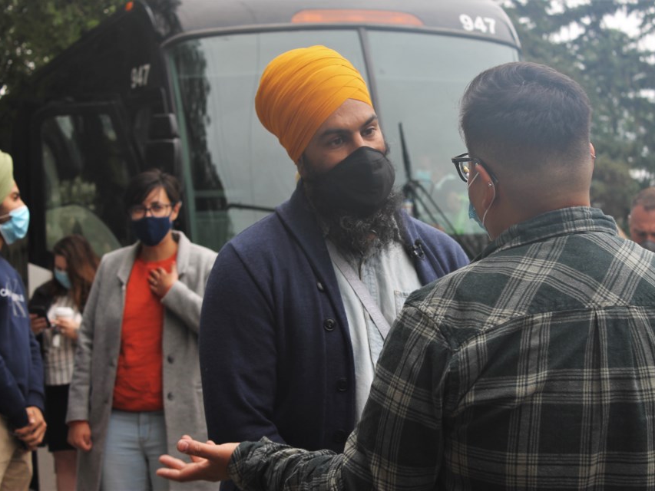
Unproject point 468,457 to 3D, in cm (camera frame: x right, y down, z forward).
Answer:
(24, 36, 153)

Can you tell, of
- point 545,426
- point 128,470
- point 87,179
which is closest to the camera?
point 545,426

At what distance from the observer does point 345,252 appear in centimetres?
255

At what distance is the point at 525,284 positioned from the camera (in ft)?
5.00

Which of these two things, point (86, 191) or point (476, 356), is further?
point (86, 191)

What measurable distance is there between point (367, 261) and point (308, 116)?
1.46 feet

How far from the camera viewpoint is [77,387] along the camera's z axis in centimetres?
440

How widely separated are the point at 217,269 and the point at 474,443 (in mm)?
1092

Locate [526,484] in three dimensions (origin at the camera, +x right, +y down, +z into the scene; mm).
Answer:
(331, 398, 1489)

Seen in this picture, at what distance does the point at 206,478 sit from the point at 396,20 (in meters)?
4.69

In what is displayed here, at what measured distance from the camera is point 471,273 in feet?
5.18

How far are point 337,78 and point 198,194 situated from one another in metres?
3.26

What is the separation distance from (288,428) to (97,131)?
5.43 meters

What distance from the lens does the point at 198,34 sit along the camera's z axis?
19.4 feet

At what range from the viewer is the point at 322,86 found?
256cm

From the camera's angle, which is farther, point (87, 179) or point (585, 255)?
point (87, 179)

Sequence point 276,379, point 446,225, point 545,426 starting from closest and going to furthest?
point 545,426 → point 276,379 → point 446,225

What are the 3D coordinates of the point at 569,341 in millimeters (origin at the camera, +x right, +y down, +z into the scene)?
(400, 158, 1479)

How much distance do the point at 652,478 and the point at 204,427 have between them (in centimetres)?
285

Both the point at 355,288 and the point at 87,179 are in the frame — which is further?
the point at 87,179

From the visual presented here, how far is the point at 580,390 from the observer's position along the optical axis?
1469mm

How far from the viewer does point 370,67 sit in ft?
19.7

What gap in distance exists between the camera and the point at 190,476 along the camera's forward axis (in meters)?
2.00
